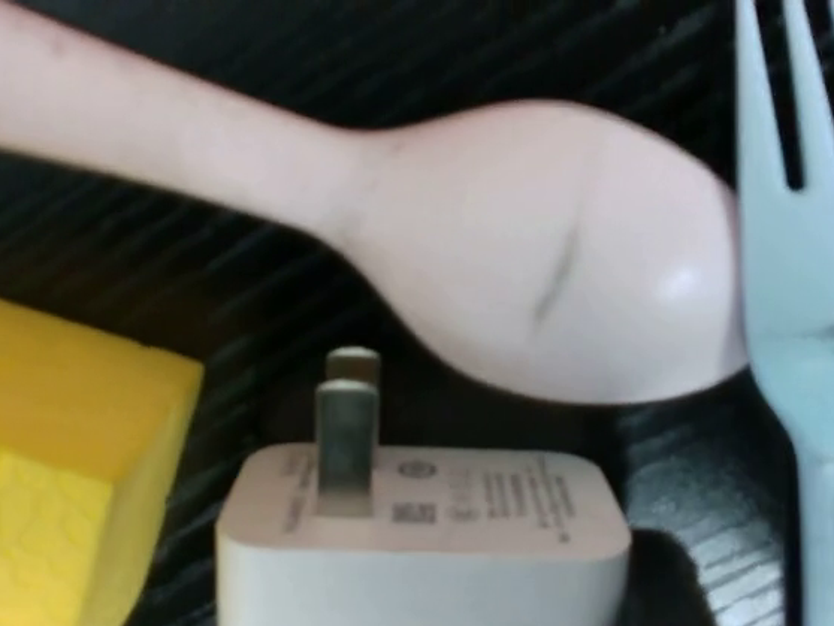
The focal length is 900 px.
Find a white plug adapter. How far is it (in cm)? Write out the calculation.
Location: (426, 584)
Edge pixels: (217, 532), (629, 532)
Span in pixels = 629 - 217 = 412 px
Real span: about 4.5 cm
Distance = focal length * real span / span in pixels = 900 * 4.5 / 412 = 9.8 cm
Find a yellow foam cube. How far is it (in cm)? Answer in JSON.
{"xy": [51, 478], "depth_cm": 8.6}
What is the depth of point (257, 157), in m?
0.107
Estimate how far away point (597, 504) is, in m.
0.107
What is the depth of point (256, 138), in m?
0.107
